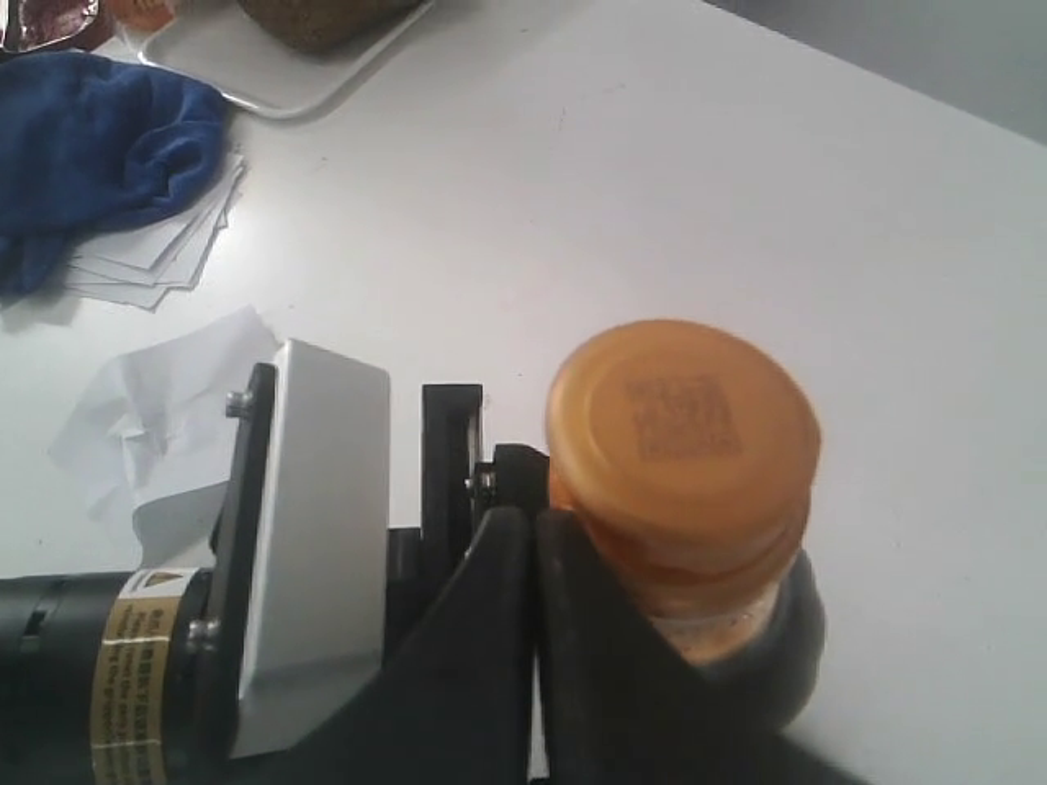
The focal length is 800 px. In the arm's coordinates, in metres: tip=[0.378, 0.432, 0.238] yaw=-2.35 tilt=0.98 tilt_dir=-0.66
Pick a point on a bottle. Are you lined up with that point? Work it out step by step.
Bottle: at (684, 440)
Where the gripper would land if it went straight down: below the picture
Offset right in the picture ≈ 0.026 m
Offset up in the picture ≈ 0.013 m
Picture right, in the arm's axes = (cos(yaw), sin(yaw)) = (cos(-2.35), sin(-2.35)) = (-0.703, -0.711)
Picture up, in the arm's axes = (-sin(yaw), cos(yaw)) = (0.711, -0.703)
Move = offset right × picture right + offset up × picture up = 0.026 × (-0.703, -0.711) + 0.013 × (0.711, -0.703) = (-0.009, -0.028) m
Target = tip + move = (0.378, 0.432) + (-0.009, -0.028) = (0.369, 0.404) m
Length of the move = √((-0.009)² + (-0.028)²) = 0.029 m
Lined up (within 0.02 m)? 0.029 ≥ 0.02, so no
